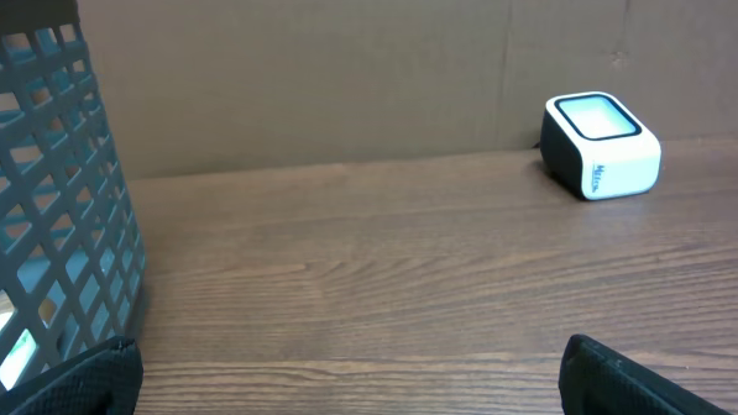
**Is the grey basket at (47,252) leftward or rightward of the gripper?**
Left, judging by the image.

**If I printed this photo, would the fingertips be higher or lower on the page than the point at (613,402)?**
In the photo, the fingertips appear higher than the point at (613,402).

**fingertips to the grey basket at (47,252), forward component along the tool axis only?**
110 mm ahead.

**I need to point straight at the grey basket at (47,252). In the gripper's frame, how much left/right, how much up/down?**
Go 157 mm to the left and 38 mm down.

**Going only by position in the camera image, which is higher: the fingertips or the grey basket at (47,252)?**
The grey basket at (47,252) is higher in the camera image.

